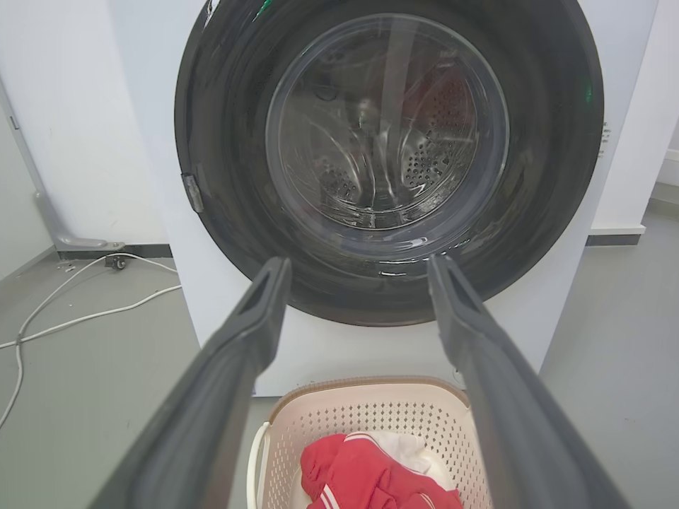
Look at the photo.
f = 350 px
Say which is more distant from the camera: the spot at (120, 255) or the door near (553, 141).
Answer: The spot at (120, 255).
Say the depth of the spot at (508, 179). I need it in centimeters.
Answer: About 42.2 cm.
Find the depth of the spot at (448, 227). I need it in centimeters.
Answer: About 49.3 cm.
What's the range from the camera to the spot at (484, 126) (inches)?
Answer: About 16.5 in.
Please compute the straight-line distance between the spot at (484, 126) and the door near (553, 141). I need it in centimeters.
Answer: About 8.3 cm.
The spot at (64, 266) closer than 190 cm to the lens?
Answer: Yes.
